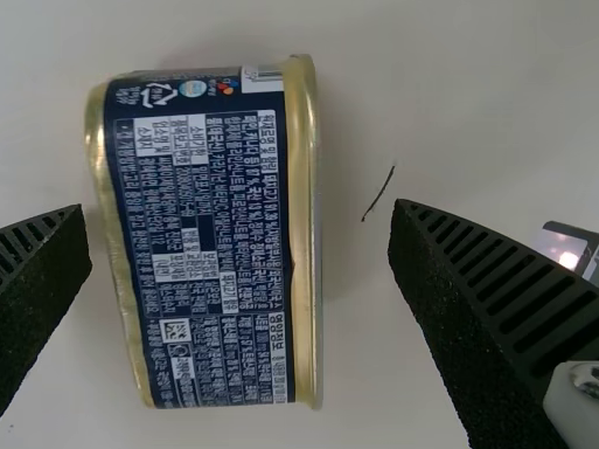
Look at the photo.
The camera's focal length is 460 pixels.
1. How wide do my fingers need to spread to hold the can at (x=202, y=157)? Tell me briefly.
The real-world width of the can at (x=202, y=157) is close to 4.9 cm.
2. how long is the can at (x=202, y=157)
Tell me briefly.
At its longest, the can at (x=202, y=157) measures roughly 8.7 cm.
3. Can you tell how far the can at (x=202, y=157) is from the camera? Tell me briefly.
Relative to the camera, the can at (x=202, y=157) sits at a depth of 9.9 cm.
